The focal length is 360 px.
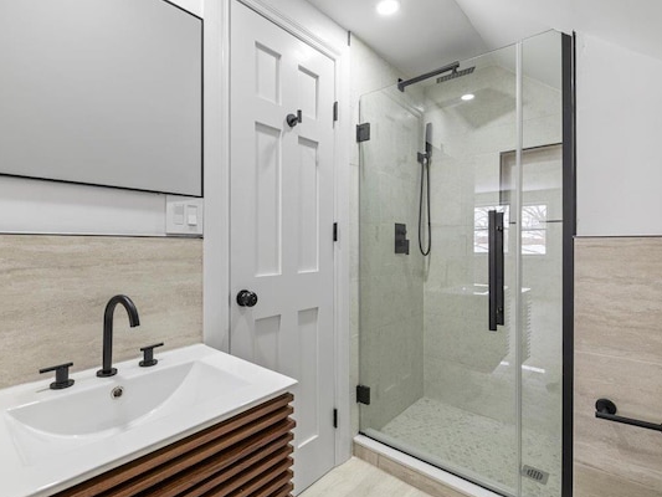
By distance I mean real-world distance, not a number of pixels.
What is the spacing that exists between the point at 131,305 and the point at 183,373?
1.05ft

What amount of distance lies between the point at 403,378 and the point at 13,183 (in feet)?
6.83

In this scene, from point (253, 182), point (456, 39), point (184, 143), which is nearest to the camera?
point (184, 143)

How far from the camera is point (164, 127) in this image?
1.23 metres

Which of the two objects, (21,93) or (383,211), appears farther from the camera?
(383,211)

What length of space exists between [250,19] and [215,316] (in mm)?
1265

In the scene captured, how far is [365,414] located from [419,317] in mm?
666

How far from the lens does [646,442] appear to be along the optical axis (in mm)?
1294

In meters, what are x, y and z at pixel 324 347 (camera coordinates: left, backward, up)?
(0.04, -1.92, -0.53)

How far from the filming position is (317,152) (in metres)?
1.87

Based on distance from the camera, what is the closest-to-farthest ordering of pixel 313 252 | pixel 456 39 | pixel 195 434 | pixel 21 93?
pixel 195 434 → pixel 21 93 → pixel 313 252 → pixel 456 39

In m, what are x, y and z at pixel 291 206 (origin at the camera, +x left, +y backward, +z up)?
(0.20, -1.72, 0.20)

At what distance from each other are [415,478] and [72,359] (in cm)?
168

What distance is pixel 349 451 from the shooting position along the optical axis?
206 centimetres

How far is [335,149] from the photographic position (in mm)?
1978

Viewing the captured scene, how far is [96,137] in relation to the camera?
1060 mm

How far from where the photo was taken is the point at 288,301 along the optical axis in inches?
67.2

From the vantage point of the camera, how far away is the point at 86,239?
1.04m

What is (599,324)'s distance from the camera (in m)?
1.38

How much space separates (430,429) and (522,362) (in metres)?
0.71

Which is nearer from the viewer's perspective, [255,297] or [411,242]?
[255,297]

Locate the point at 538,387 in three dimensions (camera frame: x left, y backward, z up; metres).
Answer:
(-0.91, -1.63, -0.61)
